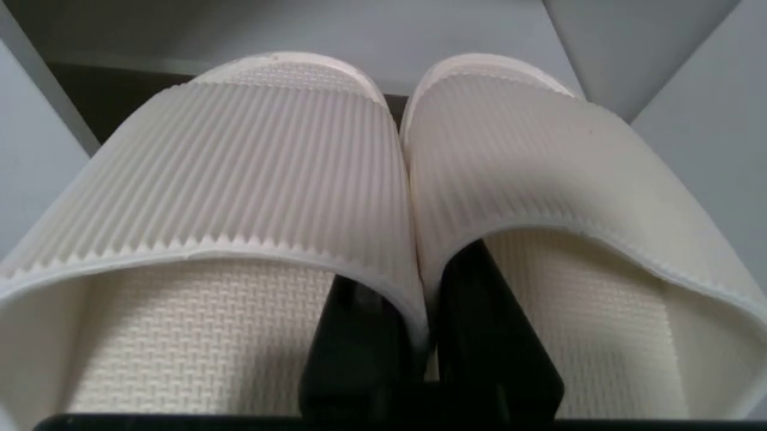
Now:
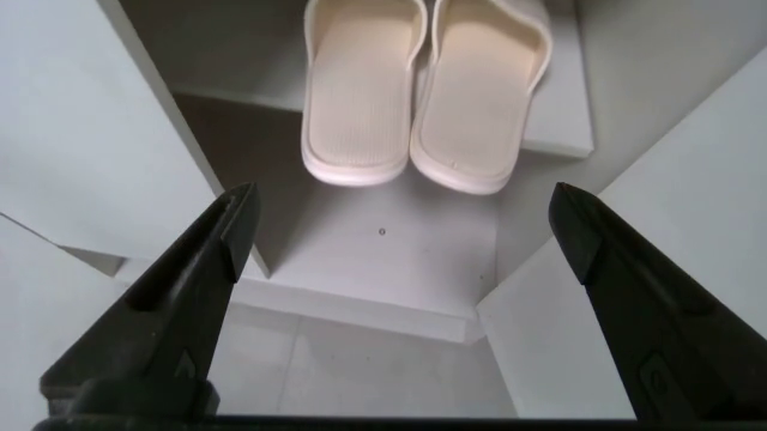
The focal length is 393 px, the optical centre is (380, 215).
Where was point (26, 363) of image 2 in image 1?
out of view
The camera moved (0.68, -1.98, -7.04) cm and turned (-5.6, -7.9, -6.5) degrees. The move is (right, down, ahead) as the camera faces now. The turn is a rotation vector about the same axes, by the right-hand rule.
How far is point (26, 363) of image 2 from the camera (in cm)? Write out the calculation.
Match in image 1: out of view, so can't triangulate
Depth by eye ≈ 48.4 cm
